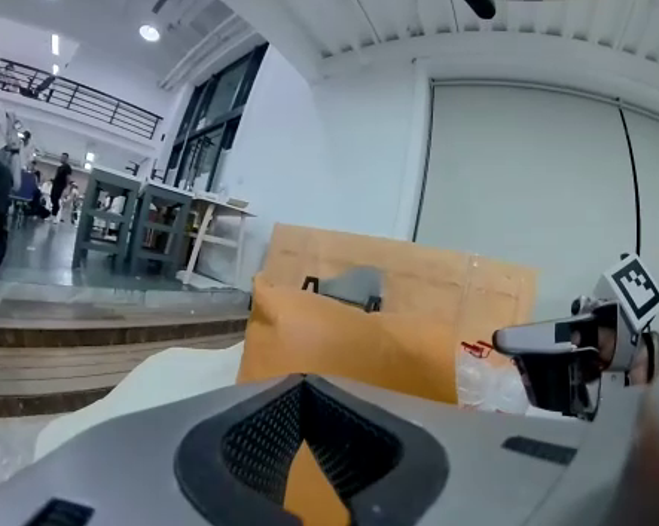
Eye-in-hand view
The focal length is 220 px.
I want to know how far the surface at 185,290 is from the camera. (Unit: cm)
144.4 centimetres
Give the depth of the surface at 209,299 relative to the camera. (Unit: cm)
158.5 centimetres
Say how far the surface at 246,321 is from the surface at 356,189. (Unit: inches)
52.2 inches
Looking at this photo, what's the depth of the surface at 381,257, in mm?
1531 millimetres
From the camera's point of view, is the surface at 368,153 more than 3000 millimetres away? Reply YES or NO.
NO
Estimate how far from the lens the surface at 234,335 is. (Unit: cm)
140.1 centimetres
